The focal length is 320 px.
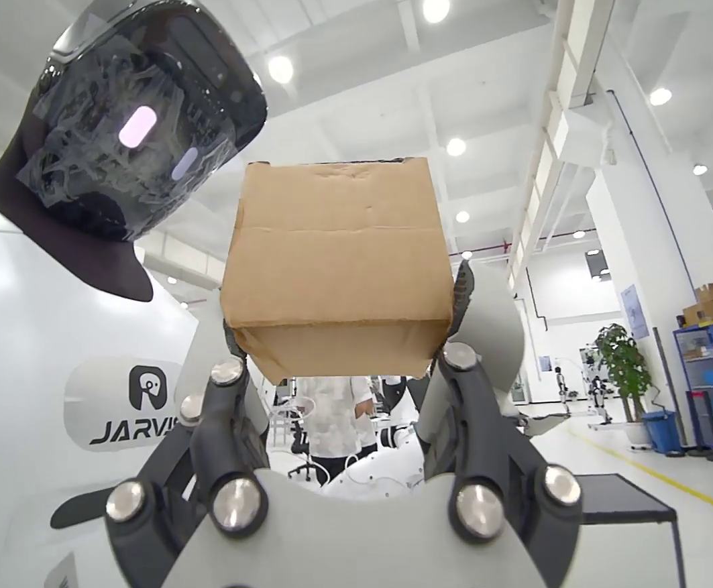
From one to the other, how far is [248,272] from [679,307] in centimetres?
551.6

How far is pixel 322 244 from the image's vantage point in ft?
0.357

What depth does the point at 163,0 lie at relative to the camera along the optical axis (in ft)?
0.812

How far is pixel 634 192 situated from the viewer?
4.219 meters

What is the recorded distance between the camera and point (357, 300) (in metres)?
0.100

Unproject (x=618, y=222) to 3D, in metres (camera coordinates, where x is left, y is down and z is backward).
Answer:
(-3.621, -0.985, -4.245)

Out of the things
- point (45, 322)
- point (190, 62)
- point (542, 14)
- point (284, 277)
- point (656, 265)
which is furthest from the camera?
point (656, 265)

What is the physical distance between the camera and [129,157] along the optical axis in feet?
0.890

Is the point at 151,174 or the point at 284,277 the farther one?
the point at 151,174

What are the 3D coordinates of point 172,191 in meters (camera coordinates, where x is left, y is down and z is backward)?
(0.180, -0.098, -0.312)

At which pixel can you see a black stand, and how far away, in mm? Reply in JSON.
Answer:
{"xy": [626, 502], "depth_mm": 740}

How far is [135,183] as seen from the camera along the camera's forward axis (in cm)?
28.5

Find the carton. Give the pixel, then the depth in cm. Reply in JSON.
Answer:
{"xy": [335, 275], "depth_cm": 10.3}

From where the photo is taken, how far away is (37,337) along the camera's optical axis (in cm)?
19.0

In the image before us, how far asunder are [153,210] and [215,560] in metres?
0.335

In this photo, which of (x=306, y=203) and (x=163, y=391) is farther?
(x=163, y=391)

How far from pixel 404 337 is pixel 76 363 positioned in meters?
0.210

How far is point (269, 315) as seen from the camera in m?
0.098

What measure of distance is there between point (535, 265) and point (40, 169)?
7.718 m
